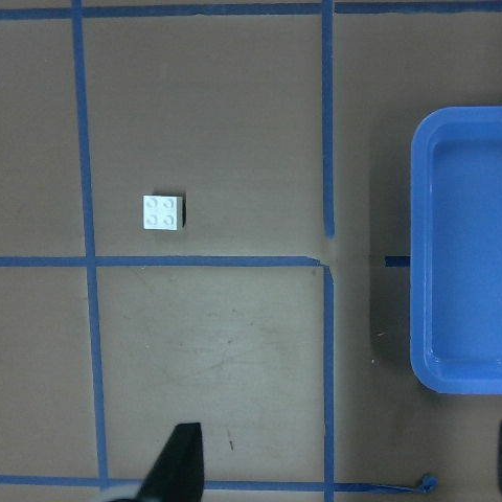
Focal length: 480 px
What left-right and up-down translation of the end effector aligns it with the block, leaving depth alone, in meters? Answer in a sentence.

The sideways and vertical offset from the gripper's axis to the block is 0.160 m to the left and 0.066 m up.

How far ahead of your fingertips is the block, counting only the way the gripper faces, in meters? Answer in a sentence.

The axial distance from the jaws to the block is 0.313 m.

